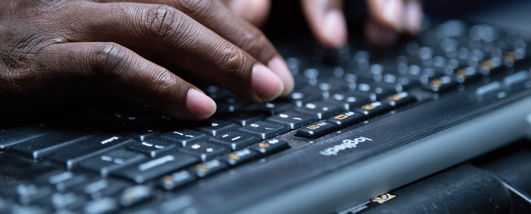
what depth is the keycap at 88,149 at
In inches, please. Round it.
It's about 12 in away.
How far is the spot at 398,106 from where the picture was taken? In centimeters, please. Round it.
The depth is 35 cm.
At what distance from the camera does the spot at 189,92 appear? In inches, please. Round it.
Looks like 13 in.
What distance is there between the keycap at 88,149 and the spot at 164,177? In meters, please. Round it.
I'd say 0.04 m.
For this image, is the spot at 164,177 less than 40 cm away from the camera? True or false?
true
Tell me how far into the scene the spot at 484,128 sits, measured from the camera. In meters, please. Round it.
Close to 0.33 m.
